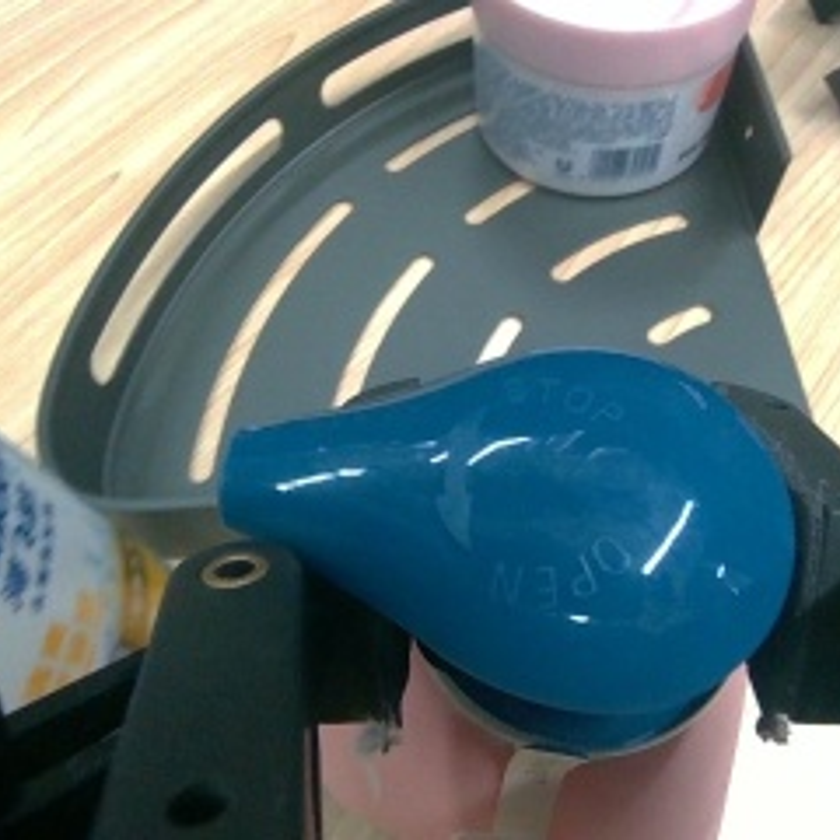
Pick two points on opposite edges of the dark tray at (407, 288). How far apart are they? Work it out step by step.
Real span ≈ 22.8 cm
Opposite edges: (68, 329), (787, 159)
Span in the image = √((787 - 68)² + (329 - 159)²) = 739 px
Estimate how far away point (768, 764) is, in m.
0.20
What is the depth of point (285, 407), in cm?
24.5
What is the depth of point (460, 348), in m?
0.26
